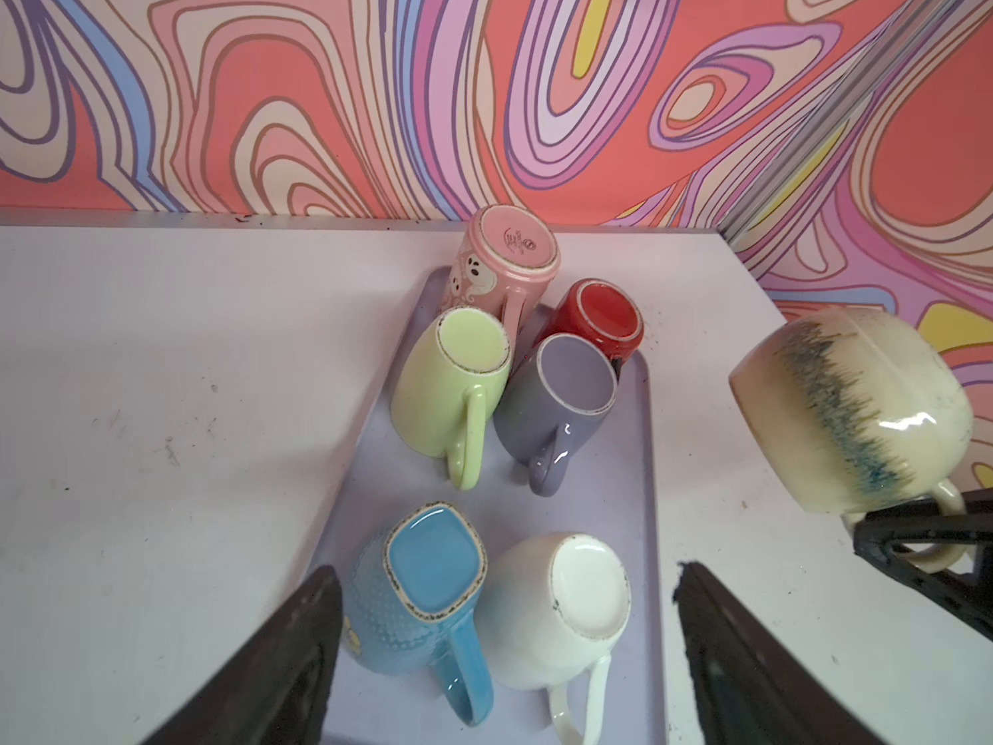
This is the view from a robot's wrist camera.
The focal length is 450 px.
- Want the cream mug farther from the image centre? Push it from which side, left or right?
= left
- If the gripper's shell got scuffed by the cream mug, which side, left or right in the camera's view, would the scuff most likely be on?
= right
